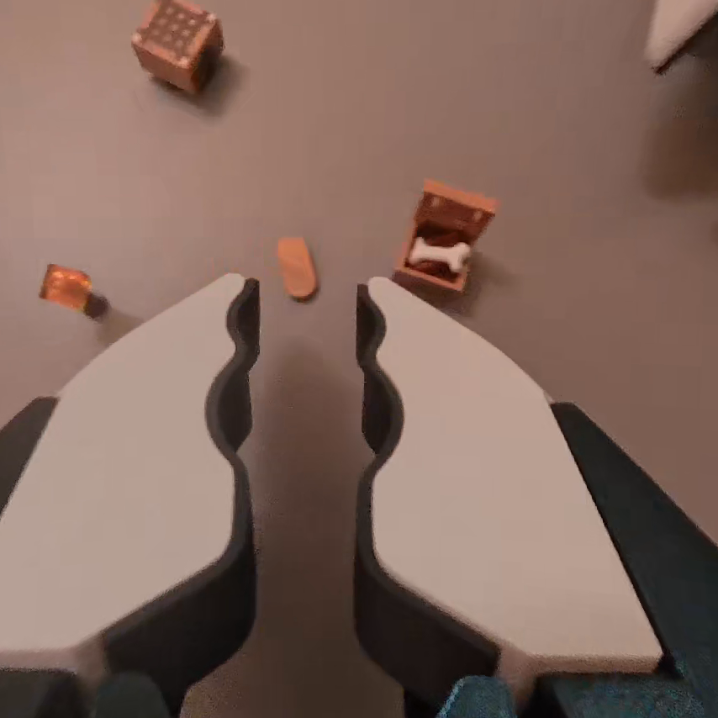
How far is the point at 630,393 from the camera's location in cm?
17.2

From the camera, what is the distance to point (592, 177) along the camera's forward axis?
178 millimetres

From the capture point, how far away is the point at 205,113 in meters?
0.17

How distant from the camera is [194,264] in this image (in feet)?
0.55

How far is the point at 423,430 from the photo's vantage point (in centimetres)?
9.1

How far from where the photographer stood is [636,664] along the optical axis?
66 millimetres
